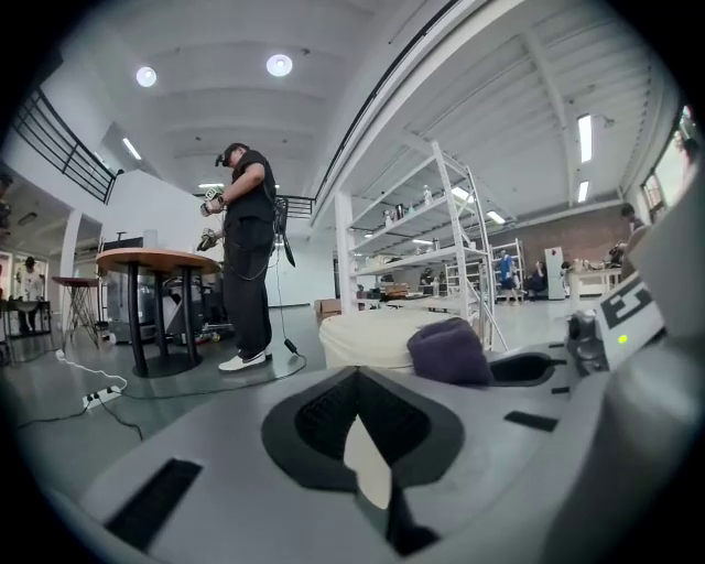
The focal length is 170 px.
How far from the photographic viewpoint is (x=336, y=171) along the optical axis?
8.749ft

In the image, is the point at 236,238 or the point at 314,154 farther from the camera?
the point at 314,154

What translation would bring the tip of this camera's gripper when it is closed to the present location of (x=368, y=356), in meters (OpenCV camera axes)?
(0.008, 0.030, 0.074)

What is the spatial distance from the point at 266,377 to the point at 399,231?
76.98 inches

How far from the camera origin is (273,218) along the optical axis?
981mm

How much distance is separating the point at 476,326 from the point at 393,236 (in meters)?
1.422

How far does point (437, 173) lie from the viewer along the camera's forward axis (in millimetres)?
1370

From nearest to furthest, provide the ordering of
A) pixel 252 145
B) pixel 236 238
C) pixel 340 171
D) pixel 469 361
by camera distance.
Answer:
pixel 469 361, pixel 236 238, pixel 340 171, pixel 252 145

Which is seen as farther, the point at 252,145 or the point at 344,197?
the point at 252,145

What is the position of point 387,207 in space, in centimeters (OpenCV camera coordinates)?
(43.4, -104.0, 211.2)

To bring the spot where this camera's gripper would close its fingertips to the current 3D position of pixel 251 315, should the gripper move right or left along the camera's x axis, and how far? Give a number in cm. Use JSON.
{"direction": "left", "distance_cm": 63.1}

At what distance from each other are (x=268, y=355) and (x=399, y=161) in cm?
321.7

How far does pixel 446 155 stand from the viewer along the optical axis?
1187 mm

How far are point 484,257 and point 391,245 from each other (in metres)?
1.406

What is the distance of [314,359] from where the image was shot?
1.086 metres

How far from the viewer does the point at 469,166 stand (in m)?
2.390

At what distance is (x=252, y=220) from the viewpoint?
871mm

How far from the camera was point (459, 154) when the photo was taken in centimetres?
212.3

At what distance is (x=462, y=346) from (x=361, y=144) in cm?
276.0

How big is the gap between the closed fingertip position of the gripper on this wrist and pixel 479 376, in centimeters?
10.2

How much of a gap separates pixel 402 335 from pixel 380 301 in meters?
1.789

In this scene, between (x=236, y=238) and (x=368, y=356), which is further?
(x=236, y=238)

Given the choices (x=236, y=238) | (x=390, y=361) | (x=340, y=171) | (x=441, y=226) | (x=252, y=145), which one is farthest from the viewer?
(x=252, y=145)

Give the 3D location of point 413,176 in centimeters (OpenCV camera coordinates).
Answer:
(58.1, -107.1, 143.5)

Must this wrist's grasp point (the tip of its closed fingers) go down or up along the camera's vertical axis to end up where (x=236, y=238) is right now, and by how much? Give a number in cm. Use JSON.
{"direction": "up", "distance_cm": 32.4}

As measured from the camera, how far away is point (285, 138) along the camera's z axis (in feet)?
13.377

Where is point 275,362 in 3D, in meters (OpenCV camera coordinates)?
(-0.550, 0.547, 1.030)
